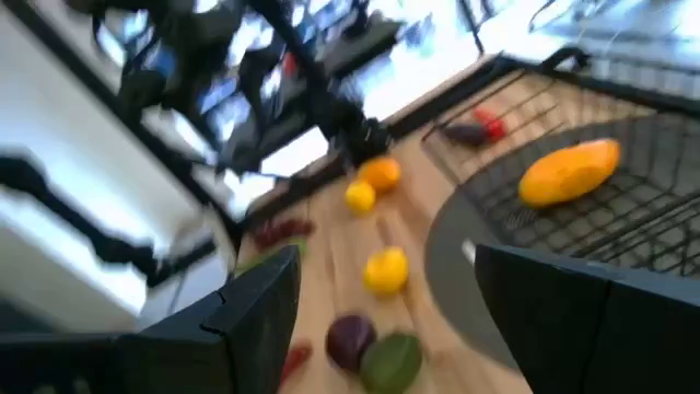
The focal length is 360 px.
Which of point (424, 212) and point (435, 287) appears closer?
point (435, 287)

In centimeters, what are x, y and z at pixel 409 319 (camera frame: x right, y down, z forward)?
(6.3, 14.5, 42.5)

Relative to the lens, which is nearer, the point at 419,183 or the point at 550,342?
the point at 550,342

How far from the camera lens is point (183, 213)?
276.0cm

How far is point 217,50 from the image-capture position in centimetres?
37.8

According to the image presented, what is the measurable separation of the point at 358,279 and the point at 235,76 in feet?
1.047

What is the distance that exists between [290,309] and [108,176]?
2.919 metres

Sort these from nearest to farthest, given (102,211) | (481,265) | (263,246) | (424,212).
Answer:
(481,265)
(424,212)
(263,246)
(102,211)

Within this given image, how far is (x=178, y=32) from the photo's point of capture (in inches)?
14.32

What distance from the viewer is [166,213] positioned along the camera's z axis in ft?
8.822

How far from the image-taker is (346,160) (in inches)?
31.55

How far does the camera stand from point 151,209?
2.621m

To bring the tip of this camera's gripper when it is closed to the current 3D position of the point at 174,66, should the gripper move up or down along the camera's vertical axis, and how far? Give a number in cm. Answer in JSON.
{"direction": "up", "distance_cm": 14.9}

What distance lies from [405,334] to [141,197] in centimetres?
274.8

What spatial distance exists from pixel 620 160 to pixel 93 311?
2.804 metres

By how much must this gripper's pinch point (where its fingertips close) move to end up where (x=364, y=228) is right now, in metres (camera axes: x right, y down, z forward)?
(0.003, 0.033, 0.505)

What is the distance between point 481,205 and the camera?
50.4cm

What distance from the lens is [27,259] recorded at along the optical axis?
2027 millimetres

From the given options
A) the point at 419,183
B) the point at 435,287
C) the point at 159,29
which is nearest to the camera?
the point at 159,29

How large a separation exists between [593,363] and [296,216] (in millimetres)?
740

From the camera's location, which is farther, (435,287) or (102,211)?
(102,211)

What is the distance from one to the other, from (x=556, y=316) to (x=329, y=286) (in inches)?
19.52

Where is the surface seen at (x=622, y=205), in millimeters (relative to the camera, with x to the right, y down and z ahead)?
(293, 8, 386)

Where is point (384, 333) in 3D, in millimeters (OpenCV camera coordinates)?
(33, 163, 428)

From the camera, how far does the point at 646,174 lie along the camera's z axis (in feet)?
1.306

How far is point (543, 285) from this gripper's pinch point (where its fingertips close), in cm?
4.5

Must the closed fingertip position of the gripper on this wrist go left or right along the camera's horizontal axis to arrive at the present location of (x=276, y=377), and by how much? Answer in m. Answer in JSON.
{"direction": "left", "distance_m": 0.029}
